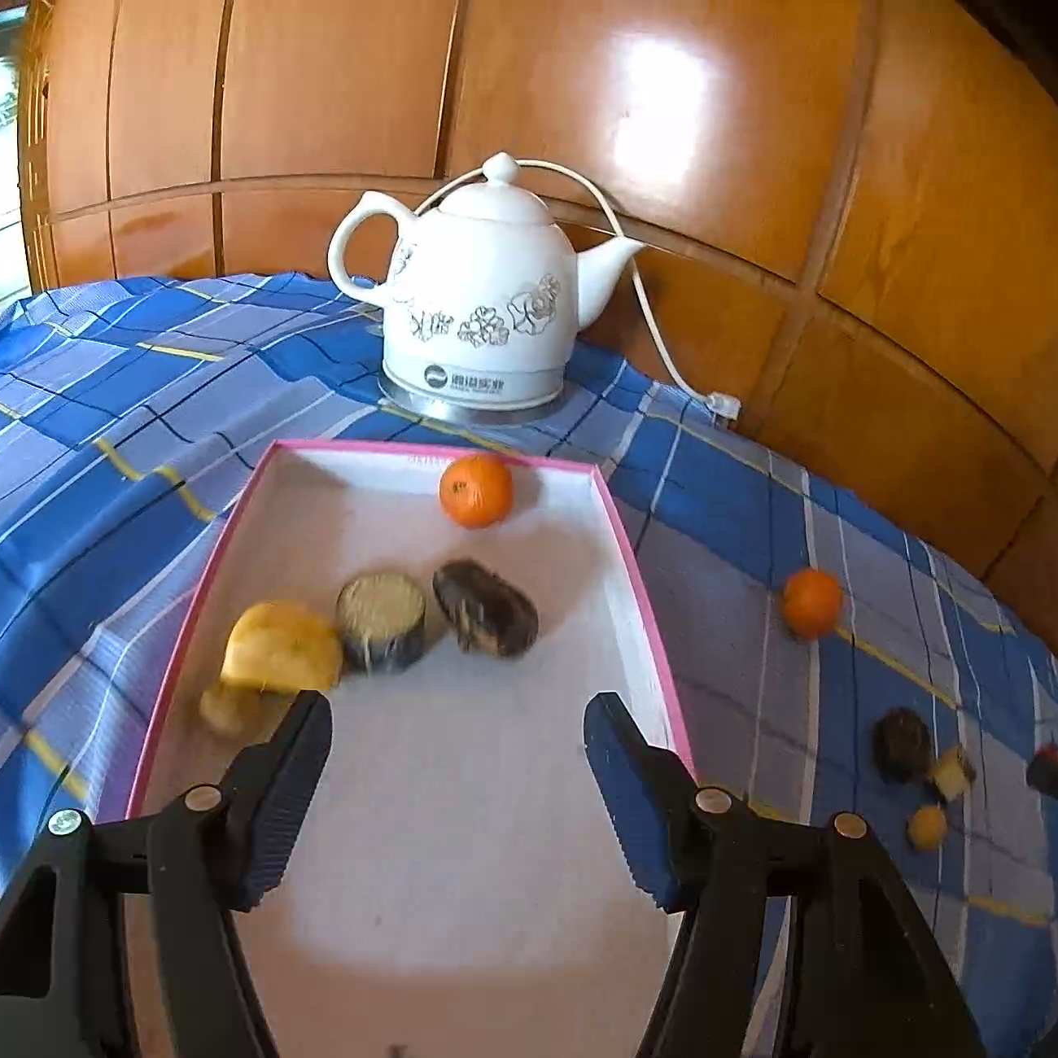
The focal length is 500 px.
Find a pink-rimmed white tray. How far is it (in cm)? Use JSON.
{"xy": [639, 606], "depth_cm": 20.5}
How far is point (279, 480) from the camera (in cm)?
26.2
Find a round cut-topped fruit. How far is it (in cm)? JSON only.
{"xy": [381, 621], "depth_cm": 18.6}
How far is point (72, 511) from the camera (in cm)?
24.1
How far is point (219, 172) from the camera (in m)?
0.491
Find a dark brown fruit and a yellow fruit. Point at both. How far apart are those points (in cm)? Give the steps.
Dark brown fruit: at (487, 607), depth: about 18.5 cm
Yellow fruit: at (281, 648), depth: about 17.3 cm
Difference across the image: about 7.6 cm
Depth difference = 18.5 - 17.3 = 1.2 cm
Total distance = sqrt(difference across the image^2 + depth difference^2) = sqrt(7.6^2 + 1.2^2) = 7.7 cm
